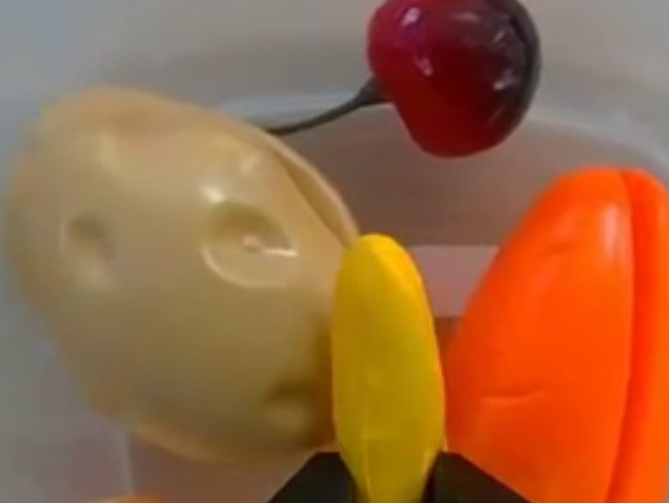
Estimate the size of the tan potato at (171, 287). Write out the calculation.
Real size ~ 4.2 cm
Edge pixels: (152, 440), (194, 108)
Size in the image = sqrt((194 - 152)**2 + (440 - 108)**2) = 335 px
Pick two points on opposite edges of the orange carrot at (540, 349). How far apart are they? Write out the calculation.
Real size ~ 2.3 cm
Edge pixels: (454, 342), (630, 357)
Size in the image = sqrt((630 - 454)**2 + (357 - 342)**2) = 177 px
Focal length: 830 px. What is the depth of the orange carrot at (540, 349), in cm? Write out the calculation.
Distance from the camera = focal length * real size / size in the image = 830 * 2.3 / 177 = 10.8 cm
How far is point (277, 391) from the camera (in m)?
0.10
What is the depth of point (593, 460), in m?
0.11
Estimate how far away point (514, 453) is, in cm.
10.7
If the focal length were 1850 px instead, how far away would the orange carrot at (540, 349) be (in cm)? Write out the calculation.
Distance from the camera = focal length * real size / size in the image = 1850 * 2.3 / 177 = 24.0 cm
